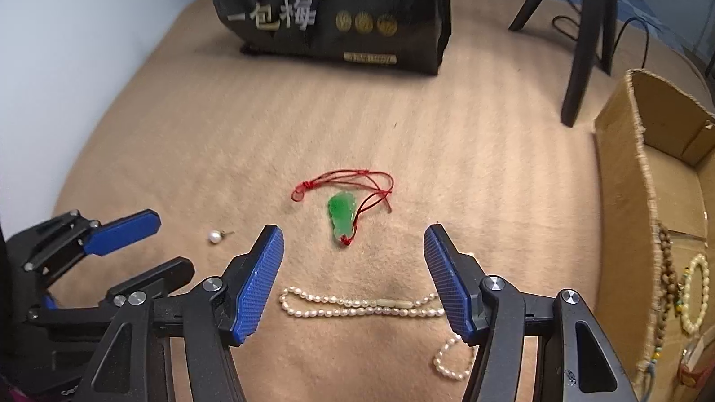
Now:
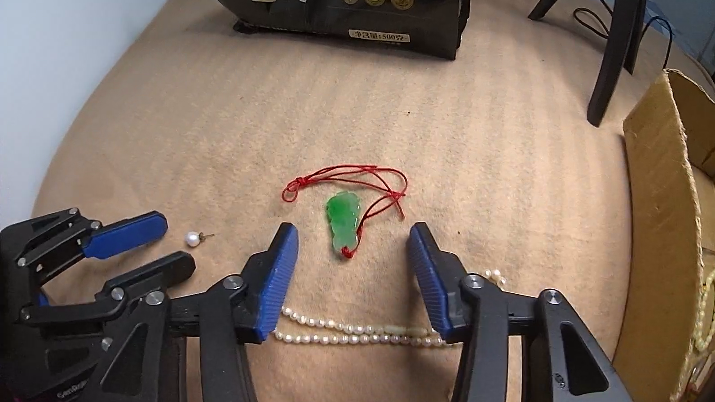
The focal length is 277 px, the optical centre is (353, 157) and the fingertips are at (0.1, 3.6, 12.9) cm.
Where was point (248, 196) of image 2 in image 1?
[262, 199]
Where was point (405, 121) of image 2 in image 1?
[393, 131]
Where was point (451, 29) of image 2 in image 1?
[431, 50]
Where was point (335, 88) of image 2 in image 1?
[333, 105]
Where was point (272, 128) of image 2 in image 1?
[280, 141]
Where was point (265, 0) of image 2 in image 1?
[269, 28]
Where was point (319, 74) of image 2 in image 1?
[319, 93]
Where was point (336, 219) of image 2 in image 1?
[336, 214]
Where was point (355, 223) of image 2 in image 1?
[352, 217]
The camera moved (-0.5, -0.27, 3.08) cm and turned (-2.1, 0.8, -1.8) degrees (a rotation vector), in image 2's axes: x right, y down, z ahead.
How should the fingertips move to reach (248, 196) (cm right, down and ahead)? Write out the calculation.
Same point in image 1: (262, 199)
Lens distortion: too large to triangulate
Depth: about 14.9 cm
Right of the camera: about -6.0 cm
Down from the camera: about 2.3 cm
Offset = (right, down, depth) - fingertips = (-6.0, 2.3, 14.9) - (0.1, 3.6, 12.9) = (-6.1, -1.3, 2.0) cm
Between the fingers? no
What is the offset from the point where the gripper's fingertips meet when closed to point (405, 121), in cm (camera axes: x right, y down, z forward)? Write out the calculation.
Same point in image 1: (393, 131)
Lens distortion: small
Without the rotation = (393, 131) rotated by (2.1, -0.8, 1.8) degrees = (390, 122)
Shift in x = 390 - 405 = -15 px
Pixels from centre = 390 - 353 = 37 px
Depth = (focal length * move right - pixels from centre * move ahead) / shift = (277 * (-0.5) - 37 * 3.08) / (-15) = (-138.5 - 113.96) / (-15) = -252.46 / (-15) = 16.8 cm
Right of the camera = (x - centre x) * depth / focal length = (405 - 353) * 16.8 / 277 = 3.2 cm
Down from the camera = (y - centre y) * depth / focal length = (121 - 157) * 16.8 / 277 = -2.2 cm
Offset = (right, down, depth) - fingertips = (3.2, -2.2, 16.8) - (0.1, 3.6, 12.9) = (3.1, -5.8, 3.9) cm
Between the fingers? no
